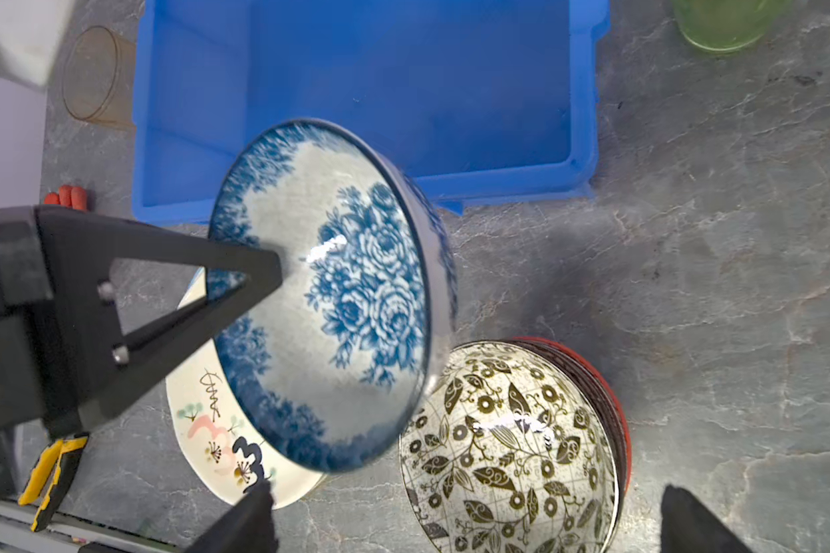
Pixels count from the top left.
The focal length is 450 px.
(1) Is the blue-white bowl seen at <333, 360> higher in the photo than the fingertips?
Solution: yes
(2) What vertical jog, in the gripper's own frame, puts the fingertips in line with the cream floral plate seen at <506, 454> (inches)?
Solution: down by 5.3
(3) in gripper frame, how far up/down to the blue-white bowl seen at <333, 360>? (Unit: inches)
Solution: down by 1.7
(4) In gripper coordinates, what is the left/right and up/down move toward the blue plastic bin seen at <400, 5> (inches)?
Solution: left by 2.1, then up by 3.8
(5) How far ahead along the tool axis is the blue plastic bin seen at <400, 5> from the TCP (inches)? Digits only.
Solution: 15.0
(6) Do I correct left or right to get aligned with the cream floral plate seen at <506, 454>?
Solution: right
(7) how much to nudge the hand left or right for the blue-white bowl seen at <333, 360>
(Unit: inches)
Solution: left by 2.3
